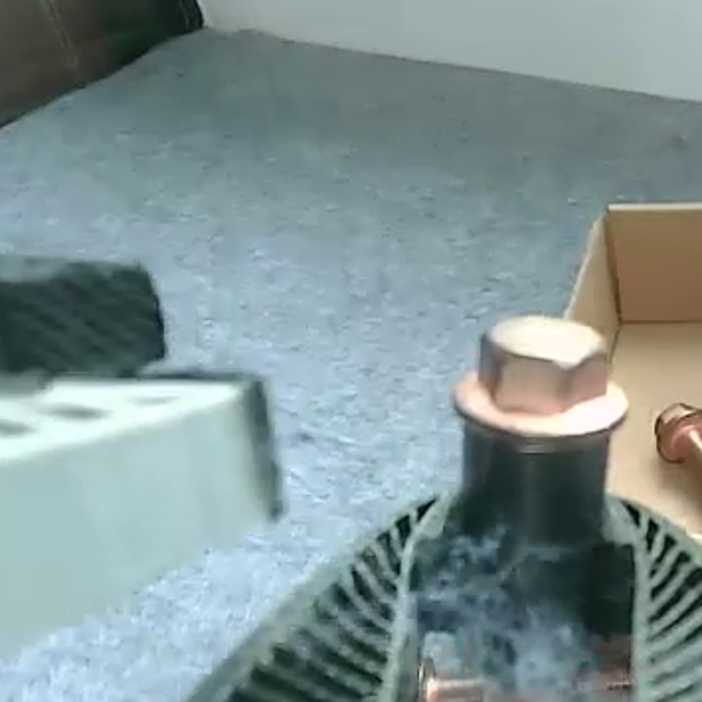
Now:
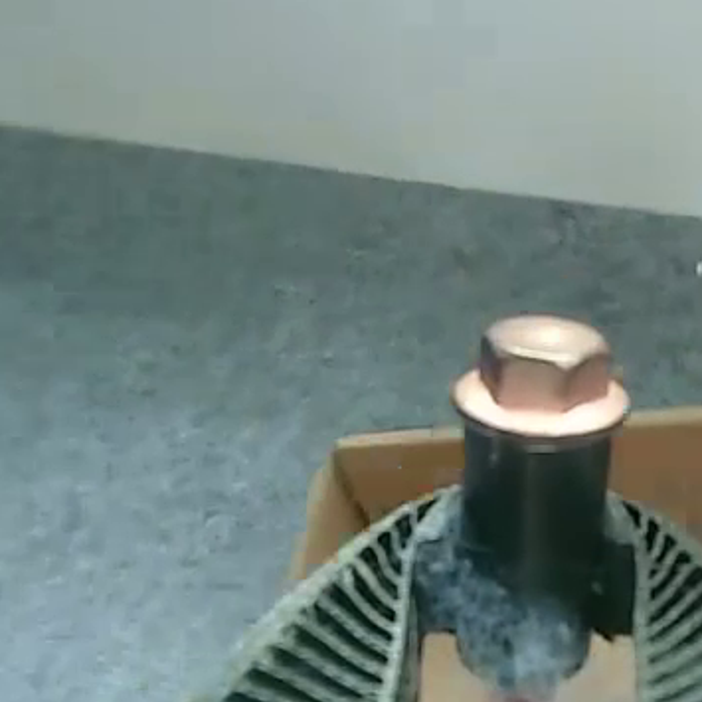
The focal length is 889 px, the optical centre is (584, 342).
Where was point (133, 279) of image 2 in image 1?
[411, 145]
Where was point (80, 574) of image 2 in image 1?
[390, 316]
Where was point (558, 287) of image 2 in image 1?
out of view
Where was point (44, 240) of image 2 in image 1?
[337, 116]
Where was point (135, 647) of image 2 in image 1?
[436, 358]
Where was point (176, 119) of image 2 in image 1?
[444, 35]
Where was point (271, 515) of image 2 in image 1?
[531, 293]
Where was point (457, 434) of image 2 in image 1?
[697, 213]
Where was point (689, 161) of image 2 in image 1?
out of view
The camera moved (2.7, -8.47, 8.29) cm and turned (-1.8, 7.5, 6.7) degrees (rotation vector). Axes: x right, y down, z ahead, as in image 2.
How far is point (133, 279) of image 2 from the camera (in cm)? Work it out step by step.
Same point in image 1: (411, 145)
Lens distortion: small
Without the rotation = (411, 145) rotated by (1.8, -7.5, -6.7) degrees = (260, 137)
Disparity in y = 137 - 279 = -142 px
Pixels from centre = 137 - 342 = -205 px
Depth = (focal length * move down - pixels from centre * move ahead) / disparity = (889 * (-8.47) - (-205) * 8.29) / (-142) = (-7529.83 - (-1699.45)) / (-142) = -5830.38 / (-142) = 41.1 cm
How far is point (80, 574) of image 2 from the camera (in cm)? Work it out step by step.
Same point in image 1: (390, 316)
Lens distortion: small
Without the rotation = (390, 316) rotated by (1.8, -7.5, -6.7) degrees = (260, 317)
Disparity in y = 317 - 574 = -257 px
Pixels from centre = 317 - 342 = -25 px
Depth = (focal length * move down - pixels from centre * move ahead) / disparity = (889 * (-8.47) - (-25) * 8.29) / (-257) = (-7529.83 - (-207.25)) / (-257) = -7322.58 / (-257) = 28.5 cm
